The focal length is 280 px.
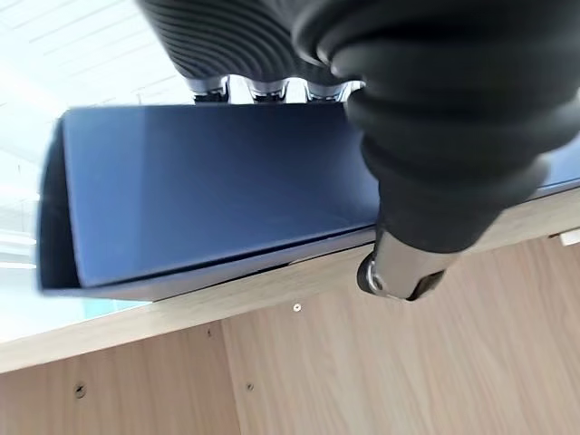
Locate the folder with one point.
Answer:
(218, 181)

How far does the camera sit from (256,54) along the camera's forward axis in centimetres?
7.5

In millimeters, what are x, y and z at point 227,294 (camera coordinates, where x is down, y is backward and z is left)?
(28, -131, 32)

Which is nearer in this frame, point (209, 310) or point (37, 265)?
point (37, 265)

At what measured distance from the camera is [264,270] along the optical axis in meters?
0.128

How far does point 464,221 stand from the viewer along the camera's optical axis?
0.060 meters

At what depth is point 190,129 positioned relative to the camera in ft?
0.289

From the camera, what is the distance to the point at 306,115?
3.89 inches

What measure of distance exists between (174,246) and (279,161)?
0.133 feet

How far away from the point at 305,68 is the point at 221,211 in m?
0.048

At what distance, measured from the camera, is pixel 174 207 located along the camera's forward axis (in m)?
0.080

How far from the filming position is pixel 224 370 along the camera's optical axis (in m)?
0.336

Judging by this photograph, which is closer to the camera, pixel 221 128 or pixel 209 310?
pixel 221 128

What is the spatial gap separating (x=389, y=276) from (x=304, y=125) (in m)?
0.059

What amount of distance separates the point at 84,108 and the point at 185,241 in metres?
0.044

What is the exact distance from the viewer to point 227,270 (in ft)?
0.297

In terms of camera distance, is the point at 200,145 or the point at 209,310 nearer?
the point at 200,145

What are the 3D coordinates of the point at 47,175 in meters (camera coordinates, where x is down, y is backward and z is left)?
(-0.016, -0.078, 0.068)
